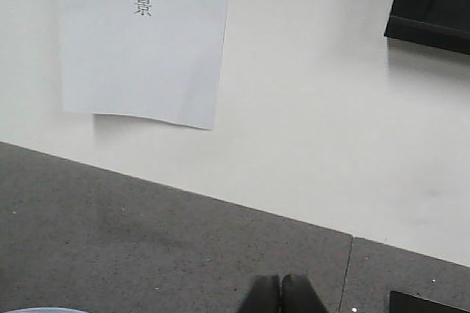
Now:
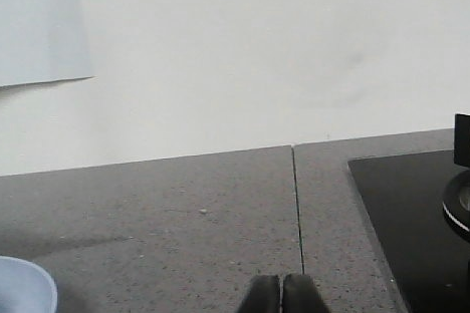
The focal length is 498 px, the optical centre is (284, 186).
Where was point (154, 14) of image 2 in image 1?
[275, 103]
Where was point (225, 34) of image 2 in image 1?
[328, 138]
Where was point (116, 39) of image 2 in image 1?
[238, 110]
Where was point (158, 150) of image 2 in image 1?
[242, 199]
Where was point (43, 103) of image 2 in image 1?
[164, 135]
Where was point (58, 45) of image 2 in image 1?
[191, 101]
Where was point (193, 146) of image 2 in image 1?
[271, 207]
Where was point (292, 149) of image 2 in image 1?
[351, 241]
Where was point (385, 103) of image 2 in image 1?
[444, 235]
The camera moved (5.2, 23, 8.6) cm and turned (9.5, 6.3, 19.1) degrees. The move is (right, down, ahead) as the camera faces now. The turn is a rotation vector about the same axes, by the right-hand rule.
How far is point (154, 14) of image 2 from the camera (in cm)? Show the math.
In image 1: (275, 103)
Lens distortion: small
Corrected for the turn = (275, 103) rotated by (-9.5, -6.3, -19.1) degrees = (208, 201)
Parallax in y = 201 − 14 = 187 px
Pixels from centre = 201 − 186 = 15 px
Depth = (focal length × move down − pixels from centre × move ahead) ÷ parallax = (498 × 23 − 15 × 8.6) ÷ 187 = (11454 − 129) ÷ 187 = 11325 ÷ 187 = 60.6 cm
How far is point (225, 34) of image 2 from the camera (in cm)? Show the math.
In image 1: (328, 138)
Lens distortion: small
Corrected for the turn = (328, 138) rotated by (-9.5, -6.3, -19.1) degrees = (270, 217)
Parallax in y = 217 − 34 = 183 px
Pixels from centre = 217 − 186 = 31 px
Depth = (focal length × move down − pixels from centre × move ahead) ÷ parallax = (498 × 23 − 31 × 8.6) ÷ 183 = (11454 − 266.6) ÷ 183 = 11187.4 ÷ 183 = 61.1 cm
